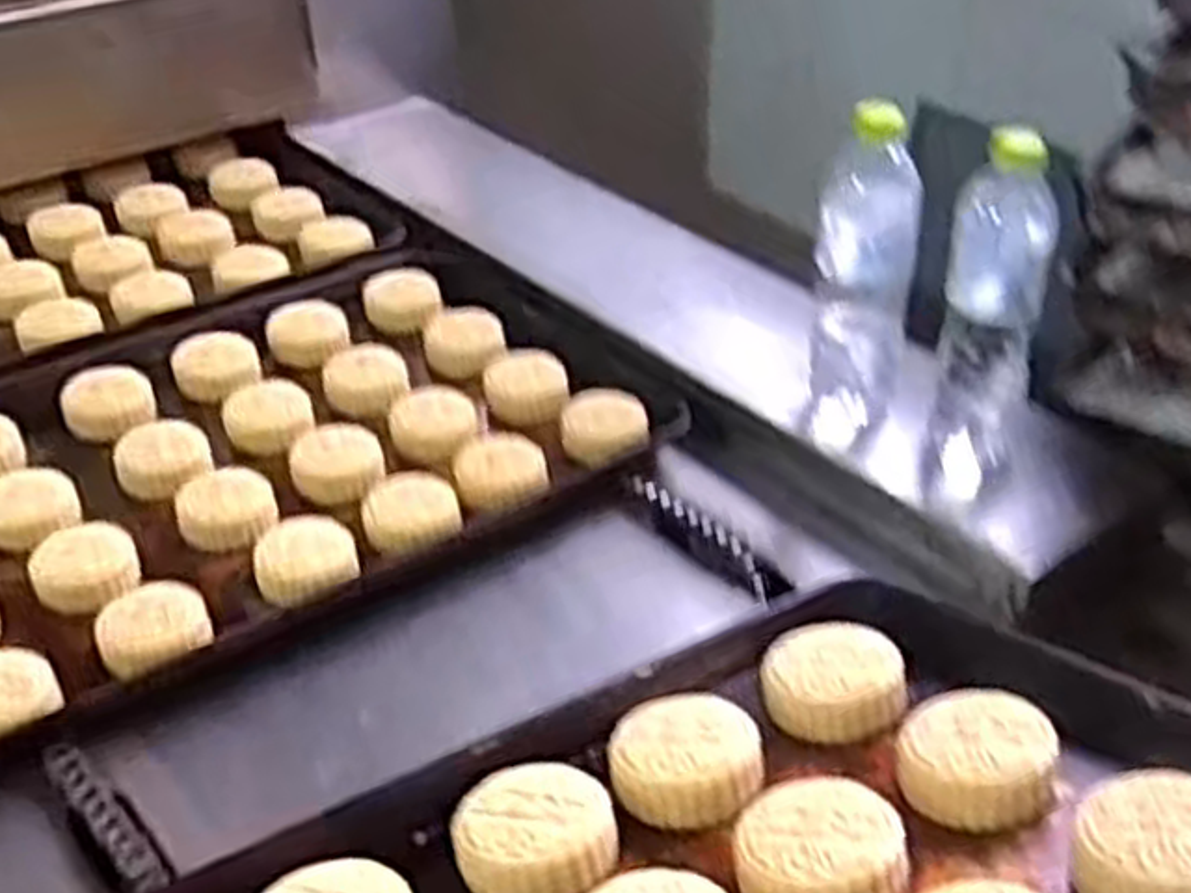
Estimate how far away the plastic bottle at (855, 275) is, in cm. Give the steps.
Edges: (879, 97), (843, 455)
Physical span ≈ 25.7 cm
Span in the image = √((879 − 843)² + (455 − 97)²) = 360 px
Focal length ≈ 1310 px
Depth = focal length × physical span ÷ span in the image = 1310 × 25.7 ÷ 360 = 93.5 cm
